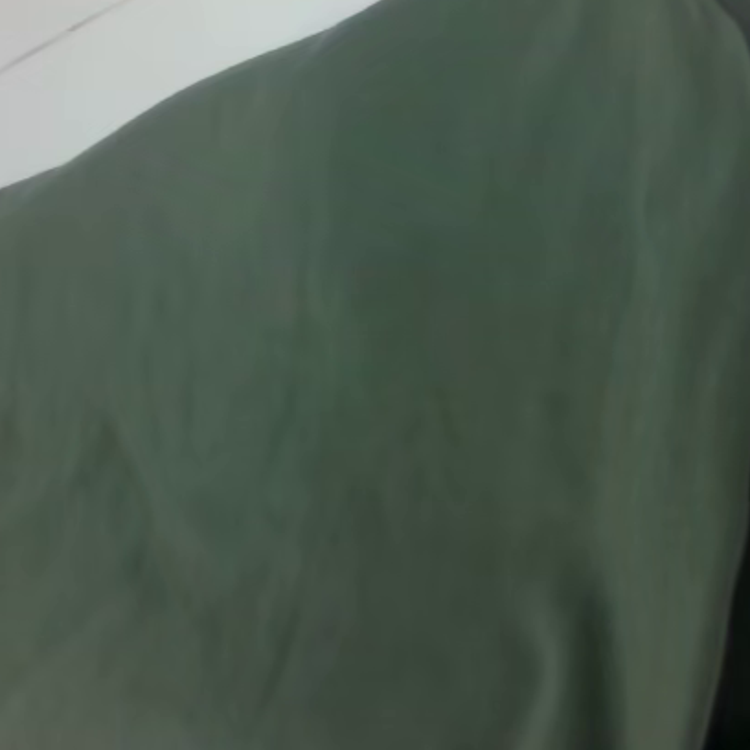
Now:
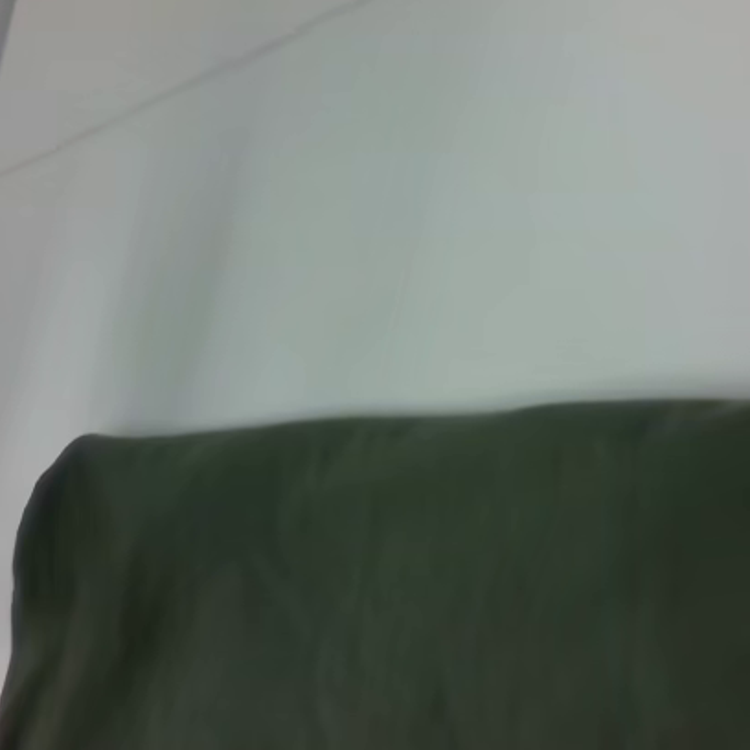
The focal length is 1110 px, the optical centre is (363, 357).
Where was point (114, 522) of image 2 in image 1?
out of view
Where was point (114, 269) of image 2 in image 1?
out of view
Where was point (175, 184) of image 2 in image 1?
out of view
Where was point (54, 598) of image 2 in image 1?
out of view
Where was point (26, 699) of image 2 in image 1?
out of view
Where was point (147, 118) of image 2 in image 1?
out of view
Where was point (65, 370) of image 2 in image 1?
out of view
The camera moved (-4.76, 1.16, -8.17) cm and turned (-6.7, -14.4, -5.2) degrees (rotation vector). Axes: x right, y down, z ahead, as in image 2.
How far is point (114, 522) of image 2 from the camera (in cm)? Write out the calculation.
In image 1: out of view, so can't triangulate
Depth by eye ≈ 57.8 cm
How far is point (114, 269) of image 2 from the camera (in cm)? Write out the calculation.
In image 1: out of view, so can't triangulate
Depth by eye ≈ 70.0 cm
